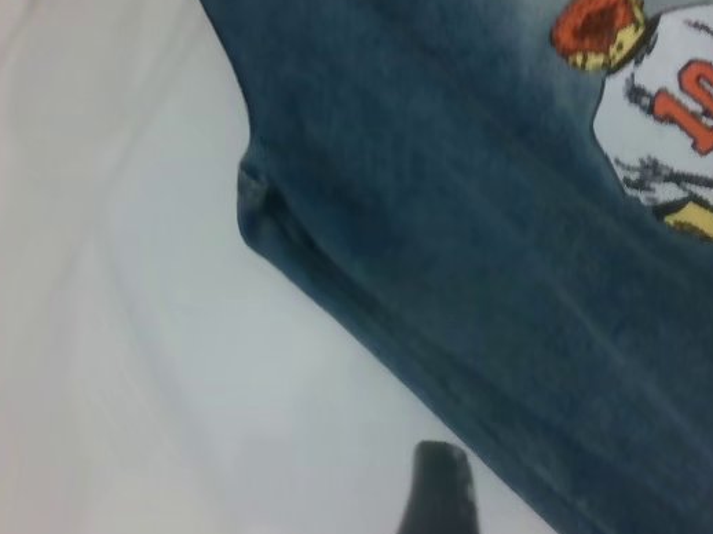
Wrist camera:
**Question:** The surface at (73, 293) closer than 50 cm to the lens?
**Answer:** Yes

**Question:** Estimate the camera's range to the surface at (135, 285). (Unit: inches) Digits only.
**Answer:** 12.7

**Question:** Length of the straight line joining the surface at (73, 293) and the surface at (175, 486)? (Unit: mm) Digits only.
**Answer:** 97

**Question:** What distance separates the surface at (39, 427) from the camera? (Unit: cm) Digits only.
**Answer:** 32.4

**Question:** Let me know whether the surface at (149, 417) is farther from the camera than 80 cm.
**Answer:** No

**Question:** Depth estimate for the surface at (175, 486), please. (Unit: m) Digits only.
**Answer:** 0.287

